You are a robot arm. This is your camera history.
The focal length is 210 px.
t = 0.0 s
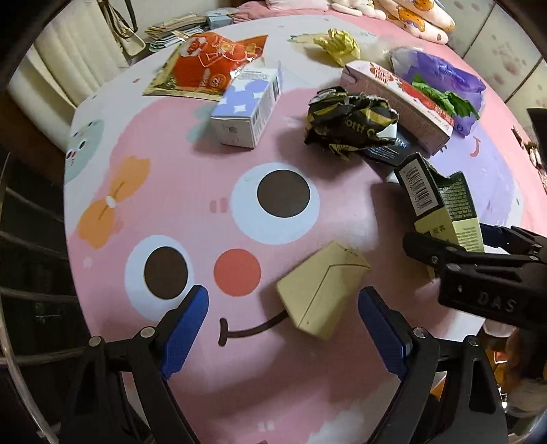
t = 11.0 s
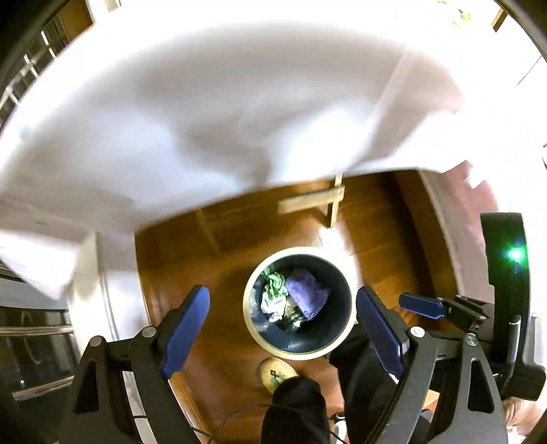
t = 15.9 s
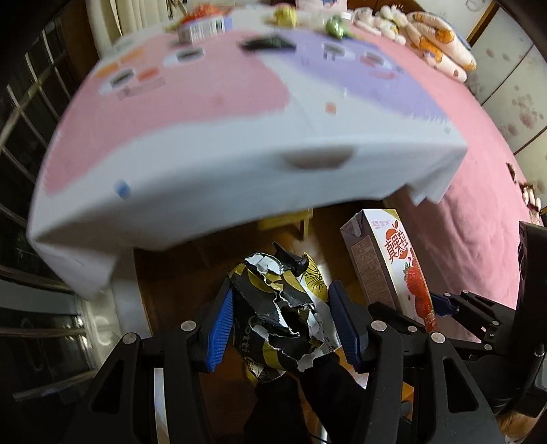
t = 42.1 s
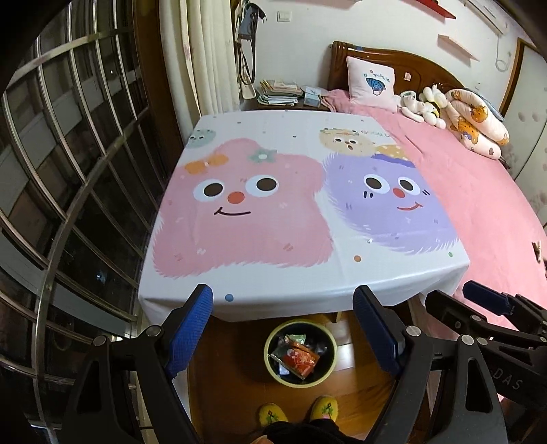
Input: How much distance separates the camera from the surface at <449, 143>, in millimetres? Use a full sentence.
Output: The z-distance from the camera to the surface at <449, 143> is 1086 mm.
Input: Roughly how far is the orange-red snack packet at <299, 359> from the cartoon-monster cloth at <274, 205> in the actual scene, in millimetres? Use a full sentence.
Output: A straight line from the orange-red snack packet at <299, 359> to the cartoon-monster cloth at <274, 205> would be 528 mm long.
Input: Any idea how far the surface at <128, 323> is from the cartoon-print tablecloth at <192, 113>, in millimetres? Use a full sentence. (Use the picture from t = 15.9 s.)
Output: Going straight from the surface at <128, 323> to the cartoon-print tablecloth at <192, 113> covers 698 mm.
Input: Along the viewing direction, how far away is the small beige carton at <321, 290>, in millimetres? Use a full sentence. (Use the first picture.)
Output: Relative to the camera, the small beige carton at <321, 290> sits at a depth of 145 mm.
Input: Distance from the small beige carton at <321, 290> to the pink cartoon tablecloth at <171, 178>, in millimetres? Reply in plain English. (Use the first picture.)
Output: Straight-line distance, the pink cartoon tablecloth at <171, 178> to the small beige carton at <321, 290>: 174 mm.
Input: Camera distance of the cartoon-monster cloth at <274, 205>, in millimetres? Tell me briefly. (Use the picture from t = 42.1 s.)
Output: The cartoon-monster cloth at <274, 205> sits 426 mm from the camera.
